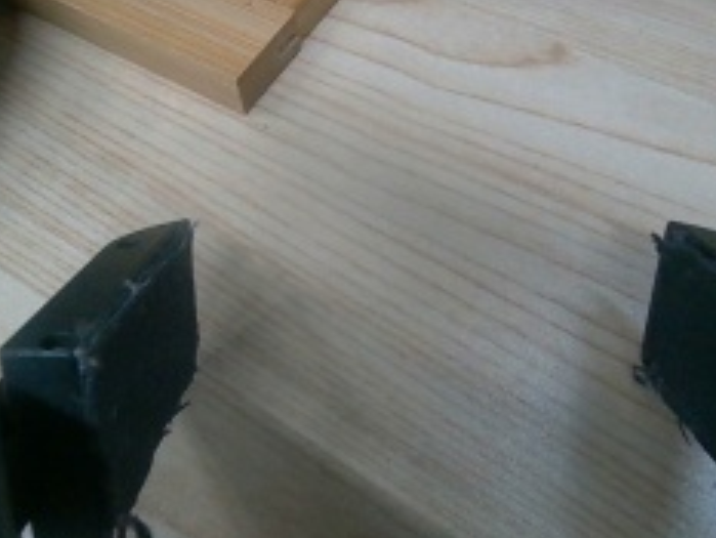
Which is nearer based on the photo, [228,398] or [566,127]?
[228,398]

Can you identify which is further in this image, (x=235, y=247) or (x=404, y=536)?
(x=235, y=247)

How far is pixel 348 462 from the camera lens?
0.099m

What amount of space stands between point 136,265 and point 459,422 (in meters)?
0.054

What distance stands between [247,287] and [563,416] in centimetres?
5.4

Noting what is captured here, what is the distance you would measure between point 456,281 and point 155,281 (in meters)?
0.054

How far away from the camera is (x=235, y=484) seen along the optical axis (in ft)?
0.321

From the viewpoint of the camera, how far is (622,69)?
0.430 feet

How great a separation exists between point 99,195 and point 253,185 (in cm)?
2.8

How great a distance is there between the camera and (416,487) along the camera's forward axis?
3.83 inches

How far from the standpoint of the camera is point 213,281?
112 mm

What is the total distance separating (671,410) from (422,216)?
49 millimetres

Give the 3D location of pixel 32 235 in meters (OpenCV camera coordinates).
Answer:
(-0.057, -0.006, 0.117)

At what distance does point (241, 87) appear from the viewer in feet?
0.401

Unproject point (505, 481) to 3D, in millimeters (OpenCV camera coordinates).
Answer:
(21, 30, 97)

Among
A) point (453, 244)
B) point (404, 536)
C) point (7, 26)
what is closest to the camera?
point (404, 536)

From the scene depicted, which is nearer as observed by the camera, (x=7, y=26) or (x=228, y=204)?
(x=228, y=204)

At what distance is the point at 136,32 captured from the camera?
4.95 inches

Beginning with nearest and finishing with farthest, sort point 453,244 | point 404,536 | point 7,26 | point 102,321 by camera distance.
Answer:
point 102,321 < point 404,536 < point 453,244 < point 7,26

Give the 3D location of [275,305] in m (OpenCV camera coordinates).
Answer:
(-0.014, 0.006, 0.110)

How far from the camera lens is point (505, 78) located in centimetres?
13.0

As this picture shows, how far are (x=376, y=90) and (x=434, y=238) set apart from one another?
3.4 centimetres

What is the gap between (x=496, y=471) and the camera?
0.321 ft
